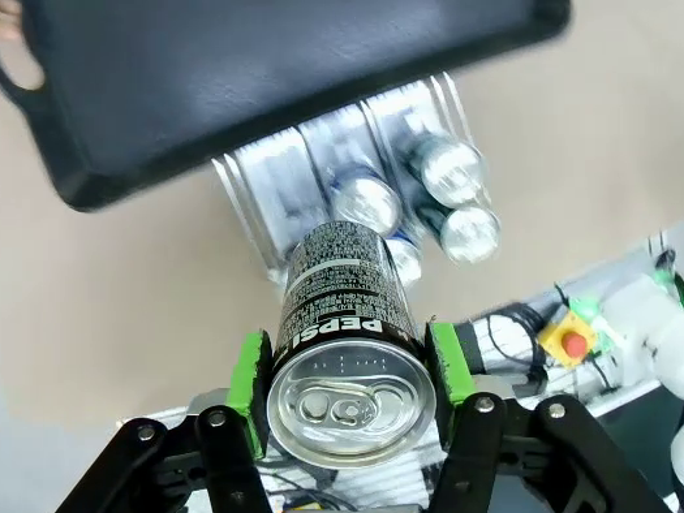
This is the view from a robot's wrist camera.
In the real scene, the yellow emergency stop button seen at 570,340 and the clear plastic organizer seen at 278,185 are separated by 48.2 centimetres, point to point.
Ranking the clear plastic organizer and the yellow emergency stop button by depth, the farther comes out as the yellow emergency stop button.
